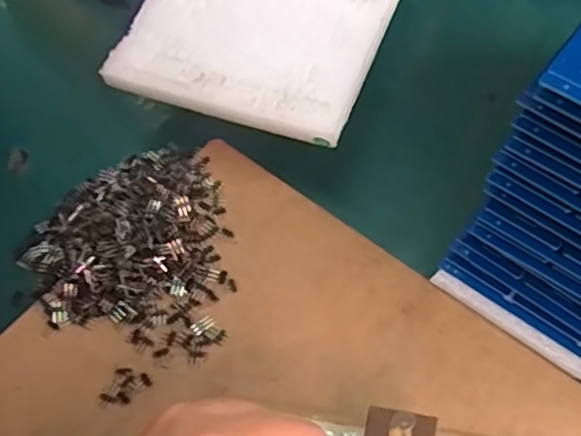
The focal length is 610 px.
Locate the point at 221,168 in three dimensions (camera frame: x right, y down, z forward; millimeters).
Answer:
(-41, -30, 378)

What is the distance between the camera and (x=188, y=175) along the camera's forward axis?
373mm

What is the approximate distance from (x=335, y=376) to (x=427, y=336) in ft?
0.167

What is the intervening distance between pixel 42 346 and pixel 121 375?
50mm

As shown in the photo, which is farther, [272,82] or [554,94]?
[272,82]

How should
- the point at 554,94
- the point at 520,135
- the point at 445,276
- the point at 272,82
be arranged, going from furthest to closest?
the point at 272,82 > the point at 445,276 > the point at 520,135 > the point at 554,94

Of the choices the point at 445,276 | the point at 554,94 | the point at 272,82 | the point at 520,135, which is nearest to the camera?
the point at 554,94

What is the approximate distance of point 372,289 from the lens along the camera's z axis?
32.2 cm

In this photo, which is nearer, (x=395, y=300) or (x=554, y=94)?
(x=554, y=94)

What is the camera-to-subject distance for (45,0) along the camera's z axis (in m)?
0.521

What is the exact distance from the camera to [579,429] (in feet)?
0.887

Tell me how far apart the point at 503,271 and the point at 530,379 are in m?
0.054

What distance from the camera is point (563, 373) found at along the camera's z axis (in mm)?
281

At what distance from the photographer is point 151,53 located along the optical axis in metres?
0.376

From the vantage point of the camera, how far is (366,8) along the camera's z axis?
0.353 m

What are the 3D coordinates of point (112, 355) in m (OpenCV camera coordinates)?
(-0.090, 0.071, 0.330)

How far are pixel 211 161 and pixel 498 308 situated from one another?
0.629 ft

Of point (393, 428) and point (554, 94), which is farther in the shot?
point (393, 428)

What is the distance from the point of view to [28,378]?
33.7cm

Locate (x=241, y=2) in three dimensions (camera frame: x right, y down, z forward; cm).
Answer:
(-2.9, -13.1, 37.3)

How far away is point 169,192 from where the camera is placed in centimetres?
36.6

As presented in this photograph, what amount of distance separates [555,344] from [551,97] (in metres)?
0.131

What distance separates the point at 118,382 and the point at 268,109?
0.536 ft
